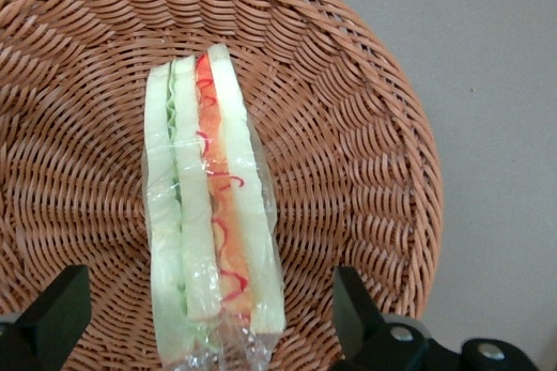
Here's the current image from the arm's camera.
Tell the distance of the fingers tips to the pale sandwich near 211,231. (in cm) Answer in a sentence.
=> The distance from the fingertips to the pale sandwich near 211,231 is 1.6 centimetres.
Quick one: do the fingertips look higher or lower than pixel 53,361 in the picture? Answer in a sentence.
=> In the picture, the fingertips appear higher than pixel 53,361.
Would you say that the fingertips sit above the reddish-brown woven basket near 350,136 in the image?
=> No.
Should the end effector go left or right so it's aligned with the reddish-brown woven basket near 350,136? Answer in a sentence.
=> Compared with the jaws, the reddish-brown woven basket near 350,136 is off to the right.
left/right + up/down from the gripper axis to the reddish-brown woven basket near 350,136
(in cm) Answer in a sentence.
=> To line the gripper up with the reddish-brown woven basket near 350,136 in its own frame, it should move 7.5 centimetres to the right and 4.0 centimetres up.
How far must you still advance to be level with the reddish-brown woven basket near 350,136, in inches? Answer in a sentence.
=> Counting only the direction the gripper points, the reddish-brown woven basket near 350,136 is ahead of the jaw tips by 3.6 inches.
